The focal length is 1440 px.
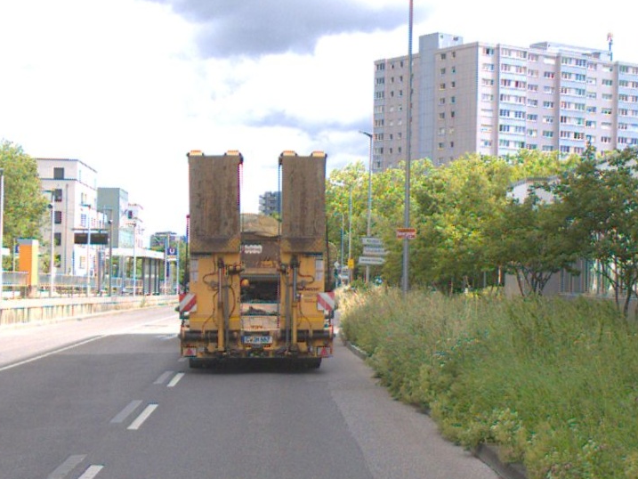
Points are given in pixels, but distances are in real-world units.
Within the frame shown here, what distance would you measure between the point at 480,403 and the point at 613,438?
3.68m

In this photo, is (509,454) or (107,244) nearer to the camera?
(509,454)

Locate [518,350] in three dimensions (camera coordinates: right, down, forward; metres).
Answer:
(2.20, 1.16, 15.81)

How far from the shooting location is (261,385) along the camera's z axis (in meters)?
21.2

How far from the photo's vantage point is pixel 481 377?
45.6 feet

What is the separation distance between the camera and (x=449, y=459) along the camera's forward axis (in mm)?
12379

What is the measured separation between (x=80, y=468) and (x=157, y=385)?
10.3 meters

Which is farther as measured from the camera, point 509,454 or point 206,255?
point 206,255

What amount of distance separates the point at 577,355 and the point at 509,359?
1.35m

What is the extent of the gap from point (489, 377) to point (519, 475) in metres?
2.68

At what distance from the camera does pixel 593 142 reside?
28.9 meters

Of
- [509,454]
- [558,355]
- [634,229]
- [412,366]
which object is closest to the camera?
[509,454]

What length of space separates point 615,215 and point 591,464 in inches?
734

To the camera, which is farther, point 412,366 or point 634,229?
point 634,229

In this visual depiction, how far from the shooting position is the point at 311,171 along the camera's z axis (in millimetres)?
23193

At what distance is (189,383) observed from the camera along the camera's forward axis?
2163 centimetres

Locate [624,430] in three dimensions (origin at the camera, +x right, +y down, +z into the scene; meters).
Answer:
(2.18, 1.30, 10.21)

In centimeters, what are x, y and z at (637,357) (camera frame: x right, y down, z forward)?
(356, 125, 1600)

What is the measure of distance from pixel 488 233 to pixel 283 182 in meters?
15.4

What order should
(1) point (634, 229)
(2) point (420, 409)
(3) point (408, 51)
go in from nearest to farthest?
1. (2) point (420, 409)
2. (1) point (634, 229)
3. (3) point (408, 51)

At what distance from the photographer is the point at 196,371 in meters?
24.8

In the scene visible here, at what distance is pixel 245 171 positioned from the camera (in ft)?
76.0

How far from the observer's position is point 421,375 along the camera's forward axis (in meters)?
17.6
